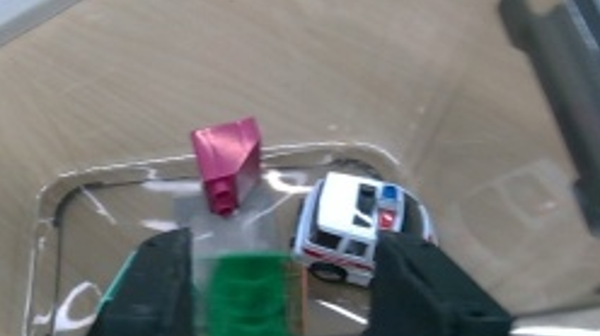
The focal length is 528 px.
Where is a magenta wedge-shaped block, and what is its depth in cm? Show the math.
Position in the image: (228, 155)
Edges: (222, 123), (240, 203)
Apparent size = sqrt((240 - 222)**2 + (203 - 123)**2) = 82 px
Actual size ~ 4.0 cm
Distance from the camera = focal length * actual size / apparent size = 528 * 4.0 / 82 = 25.8 cm
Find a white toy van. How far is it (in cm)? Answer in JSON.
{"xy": [352, 228], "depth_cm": 21.8}
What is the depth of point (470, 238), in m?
0.26
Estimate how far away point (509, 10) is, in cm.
17.7
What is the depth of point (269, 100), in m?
0.30
